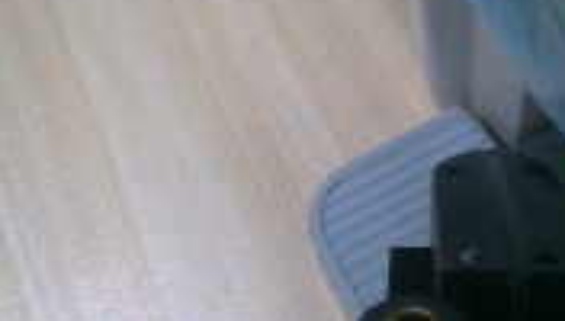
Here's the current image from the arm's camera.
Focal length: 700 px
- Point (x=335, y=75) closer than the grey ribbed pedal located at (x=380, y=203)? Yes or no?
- no
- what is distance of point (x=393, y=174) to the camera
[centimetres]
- 12.0 cm
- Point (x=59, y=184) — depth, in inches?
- 5.7 in
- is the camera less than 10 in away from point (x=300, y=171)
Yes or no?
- yes
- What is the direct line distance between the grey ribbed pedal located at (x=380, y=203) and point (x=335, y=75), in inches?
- 1.7 in
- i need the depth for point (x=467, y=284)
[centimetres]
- 7.1 cm
